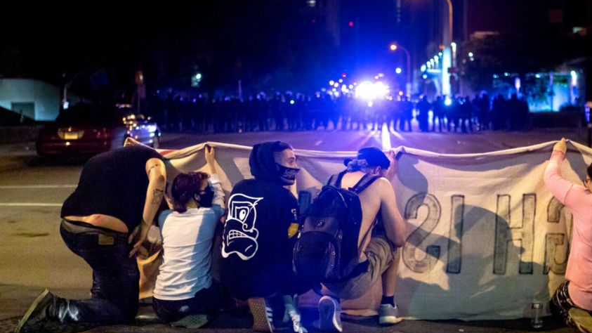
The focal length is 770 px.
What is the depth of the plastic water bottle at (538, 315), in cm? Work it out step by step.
Edge pixels: (537, 299), (537, 330)
Actual size: about 22.7 cm
Size in the image = 330 - 299 = 31 px
Distance = focal length * actual size / size in the image = 770 * 22.7 / 31 = 563.8 cm
